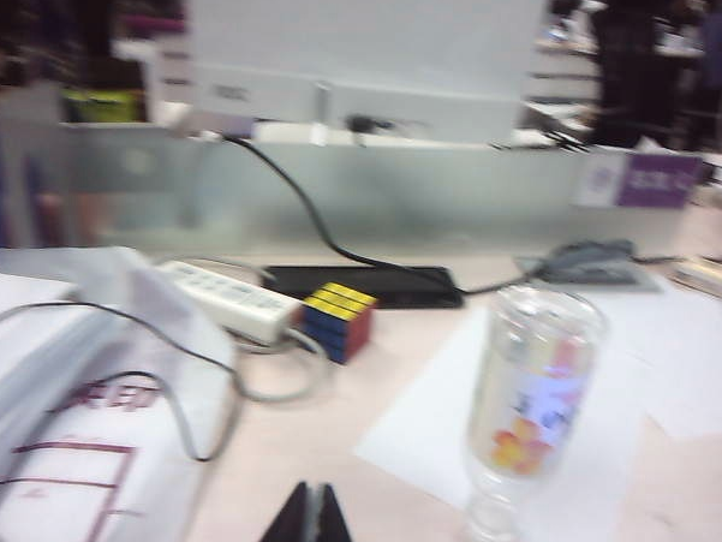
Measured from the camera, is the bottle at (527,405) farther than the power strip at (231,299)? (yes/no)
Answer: No
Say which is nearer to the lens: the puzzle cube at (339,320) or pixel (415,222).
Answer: Pretty sure it's the puzzle cube at (339,320).
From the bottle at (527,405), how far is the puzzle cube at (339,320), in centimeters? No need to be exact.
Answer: It comes to 27 cm.
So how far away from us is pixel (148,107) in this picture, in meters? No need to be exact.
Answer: About 0.93 m from the camera.
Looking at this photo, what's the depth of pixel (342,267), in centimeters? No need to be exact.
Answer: I'd say 75 cm.
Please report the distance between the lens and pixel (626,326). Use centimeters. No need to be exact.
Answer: The depth is 67 cm.
